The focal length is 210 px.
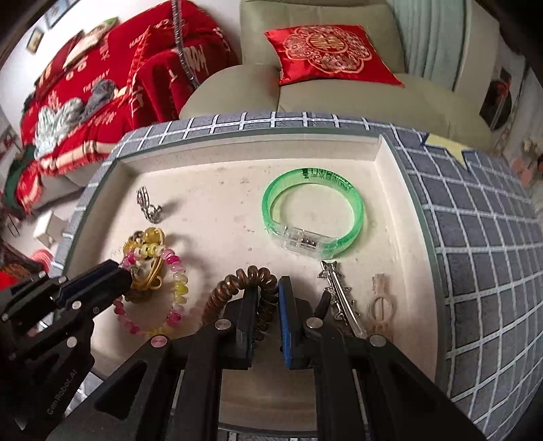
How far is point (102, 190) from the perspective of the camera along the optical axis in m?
0.176

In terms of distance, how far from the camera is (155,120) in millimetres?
614

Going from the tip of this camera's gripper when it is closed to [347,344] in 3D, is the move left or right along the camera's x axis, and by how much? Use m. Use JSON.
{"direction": "right", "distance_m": 0.031}

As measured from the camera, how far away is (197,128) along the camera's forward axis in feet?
0.815

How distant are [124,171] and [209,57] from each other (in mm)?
958

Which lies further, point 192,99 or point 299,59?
point 299,59

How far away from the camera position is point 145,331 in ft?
0.400

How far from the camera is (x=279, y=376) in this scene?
0.105 meters

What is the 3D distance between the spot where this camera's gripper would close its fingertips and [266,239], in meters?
0.037

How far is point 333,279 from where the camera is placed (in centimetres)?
12.6

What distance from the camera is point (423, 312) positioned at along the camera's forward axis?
9.6 centimetres

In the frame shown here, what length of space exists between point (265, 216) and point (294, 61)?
0.644 m

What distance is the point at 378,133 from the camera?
153 mm

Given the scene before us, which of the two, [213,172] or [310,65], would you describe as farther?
[310,65]

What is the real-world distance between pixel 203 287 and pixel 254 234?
0.053 m

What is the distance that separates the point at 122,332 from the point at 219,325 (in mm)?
115

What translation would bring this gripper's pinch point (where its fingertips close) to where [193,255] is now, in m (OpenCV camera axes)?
(-0.056, -0.019, 0.021)

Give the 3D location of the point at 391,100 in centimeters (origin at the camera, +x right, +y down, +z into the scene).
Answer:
(33.8, -35.4, 40.3)

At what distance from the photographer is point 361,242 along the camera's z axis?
0.141 meters

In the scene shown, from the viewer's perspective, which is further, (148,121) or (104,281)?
(148,121)

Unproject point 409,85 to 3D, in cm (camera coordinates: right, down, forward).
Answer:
(49.0, -50.0, 45.2)

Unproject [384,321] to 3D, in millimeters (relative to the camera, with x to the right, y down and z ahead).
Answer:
(77, 59, 111)

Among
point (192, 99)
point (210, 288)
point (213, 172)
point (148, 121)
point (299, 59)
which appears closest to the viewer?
point (210, 288)

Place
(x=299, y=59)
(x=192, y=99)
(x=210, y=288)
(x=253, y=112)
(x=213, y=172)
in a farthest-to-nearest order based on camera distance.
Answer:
1. (x=299, y=59)
2. (x=192, y=99)
3. (x=253, y=112)
4. (x=213, y=172)
5. (x=210, y=288)

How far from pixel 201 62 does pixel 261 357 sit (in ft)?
3.477

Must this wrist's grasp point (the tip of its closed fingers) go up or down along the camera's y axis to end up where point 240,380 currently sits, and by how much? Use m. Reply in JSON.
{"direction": "down", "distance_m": 0.056}

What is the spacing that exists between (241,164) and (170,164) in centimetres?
8.1
